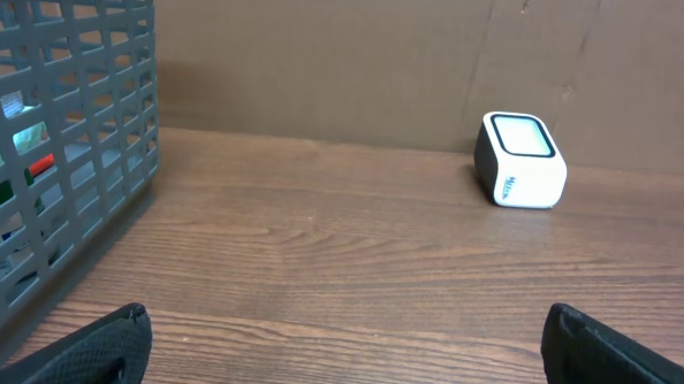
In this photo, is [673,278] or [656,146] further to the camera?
[656,146]

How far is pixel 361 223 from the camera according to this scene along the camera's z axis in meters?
0.430

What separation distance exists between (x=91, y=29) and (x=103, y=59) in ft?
0.082

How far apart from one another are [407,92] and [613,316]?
1.295ft

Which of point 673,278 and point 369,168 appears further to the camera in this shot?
point 369,168

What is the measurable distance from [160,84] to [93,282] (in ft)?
1.268

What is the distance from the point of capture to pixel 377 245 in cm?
39.6

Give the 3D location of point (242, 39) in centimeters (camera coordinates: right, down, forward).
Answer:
(-15.0, -23.0, 56.2)

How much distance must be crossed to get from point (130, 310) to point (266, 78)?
0.550 metres

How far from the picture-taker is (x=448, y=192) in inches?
19.96

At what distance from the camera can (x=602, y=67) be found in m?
0.549

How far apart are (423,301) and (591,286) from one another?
17.5cm

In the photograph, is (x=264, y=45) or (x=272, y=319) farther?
(x=264, y=45)

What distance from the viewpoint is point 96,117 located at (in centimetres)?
29.0

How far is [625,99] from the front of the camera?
56.9 centimetres

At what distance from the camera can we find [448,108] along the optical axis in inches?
23.39

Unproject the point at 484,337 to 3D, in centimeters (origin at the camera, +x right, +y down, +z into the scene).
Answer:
(11.6, 11.9, 30.4)

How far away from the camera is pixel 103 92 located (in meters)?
0.294

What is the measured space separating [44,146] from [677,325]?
52.3 centimetres

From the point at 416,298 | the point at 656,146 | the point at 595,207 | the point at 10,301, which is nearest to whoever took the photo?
the point at 10,301

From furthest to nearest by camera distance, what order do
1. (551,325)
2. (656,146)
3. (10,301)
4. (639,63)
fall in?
(656,146) > (639,63) > (10,301) > (551,325)

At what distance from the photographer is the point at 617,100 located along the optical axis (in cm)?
57.1

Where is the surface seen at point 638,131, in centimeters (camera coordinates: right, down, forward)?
(47.4, -9.7, 59.3)
